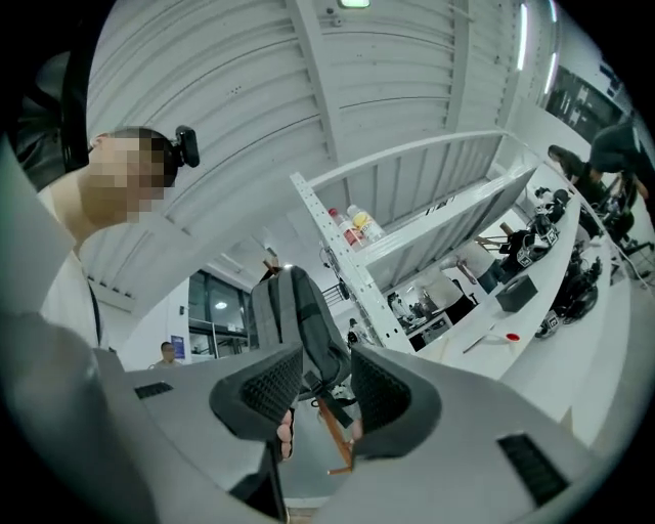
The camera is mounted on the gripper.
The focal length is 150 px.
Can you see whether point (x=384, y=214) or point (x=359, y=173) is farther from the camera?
Comparing point (x=359, y=173) and point (x=384, y=214), the more distant object is point (x=384, y=214).
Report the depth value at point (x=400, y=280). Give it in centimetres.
The z-distance from the camera to point (x=400, y=280) is 90.3cm.
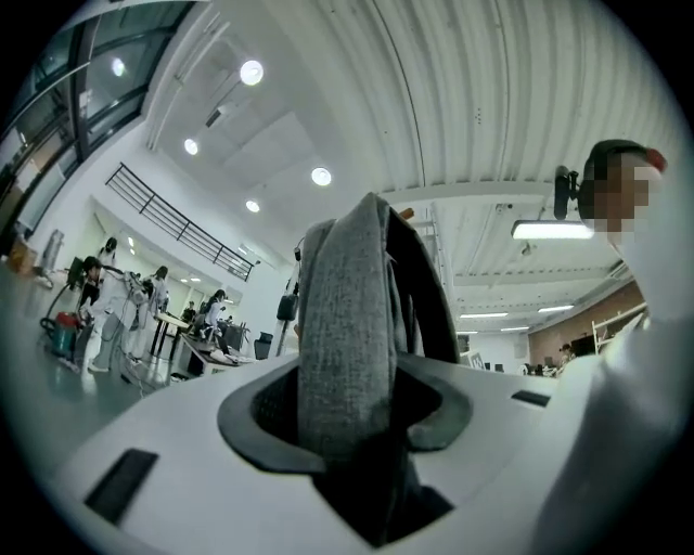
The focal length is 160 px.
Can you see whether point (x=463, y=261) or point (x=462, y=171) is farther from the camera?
Comparing point (x=462, y=171) and point (x=463, y=261), the more distant object is point (x=463, y=261).
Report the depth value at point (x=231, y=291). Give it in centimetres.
The z-distance from the camera to point (x=231, y=291) is 490.9cm.
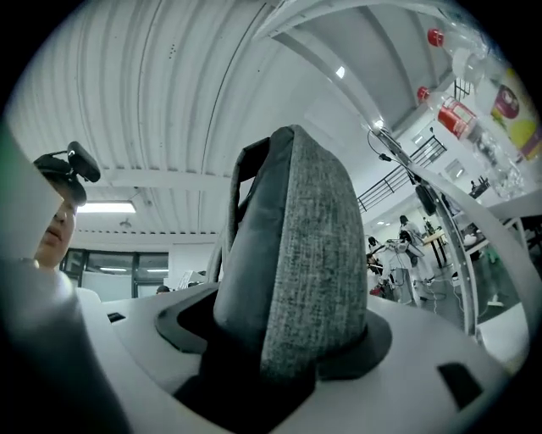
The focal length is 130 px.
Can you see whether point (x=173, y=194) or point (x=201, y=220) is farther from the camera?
Comparing point (x=201, y=220) and point (x=173, y=194), the more distant object is point (x=201, y=220).
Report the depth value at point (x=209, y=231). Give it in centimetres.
The z-distance from the camera to point (x=209, y=231) is 295.2cm.
